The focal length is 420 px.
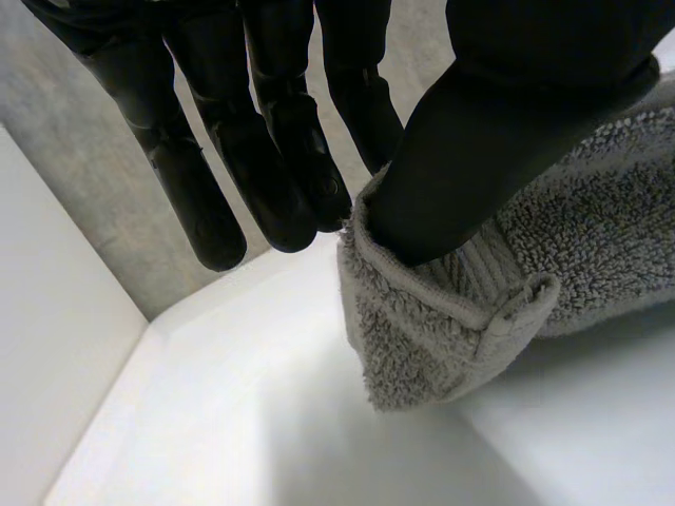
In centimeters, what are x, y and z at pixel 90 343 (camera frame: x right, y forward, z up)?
(-29.2, 48.2, -10.2)

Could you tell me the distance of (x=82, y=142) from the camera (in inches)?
23.29

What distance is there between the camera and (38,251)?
0.48 m

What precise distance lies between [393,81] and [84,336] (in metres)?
0.57

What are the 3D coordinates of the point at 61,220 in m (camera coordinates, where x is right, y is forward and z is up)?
(-0.384, 0.570, 0.050)

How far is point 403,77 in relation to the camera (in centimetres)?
66.2

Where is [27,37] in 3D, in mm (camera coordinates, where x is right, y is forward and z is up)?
(-416, 550, 294)

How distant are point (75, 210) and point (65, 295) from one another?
17.9 centimetres

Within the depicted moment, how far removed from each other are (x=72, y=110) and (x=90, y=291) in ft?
0.85

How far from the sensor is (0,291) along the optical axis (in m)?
0.40

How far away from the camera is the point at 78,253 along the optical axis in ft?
1.87

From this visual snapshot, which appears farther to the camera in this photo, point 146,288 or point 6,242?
point 146,288

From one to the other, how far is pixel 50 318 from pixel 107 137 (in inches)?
11.31

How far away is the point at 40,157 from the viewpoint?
1.918 feet

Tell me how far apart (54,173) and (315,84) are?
0.41m

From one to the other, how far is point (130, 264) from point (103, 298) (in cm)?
9.0

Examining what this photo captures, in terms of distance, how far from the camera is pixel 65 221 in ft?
1.91

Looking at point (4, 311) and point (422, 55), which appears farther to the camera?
point (422, 55)

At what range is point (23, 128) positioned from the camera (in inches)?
22.54

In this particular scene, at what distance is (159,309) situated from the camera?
66.4cm
